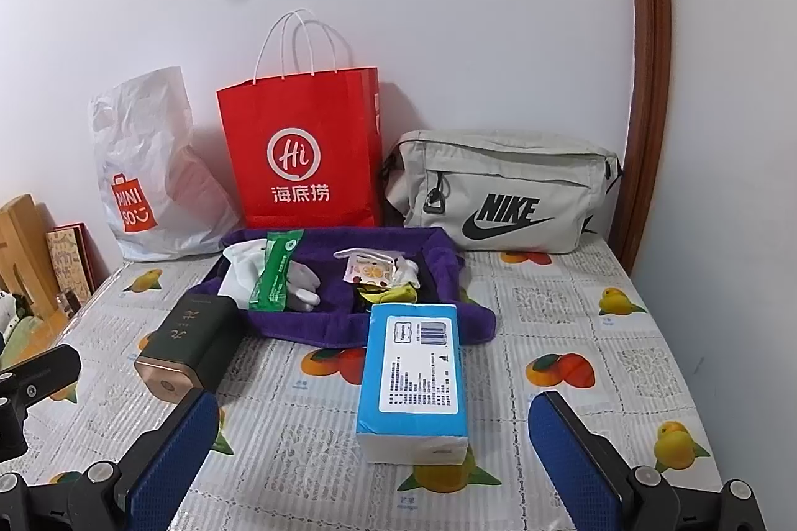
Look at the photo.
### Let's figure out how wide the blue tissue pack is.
8.7cm

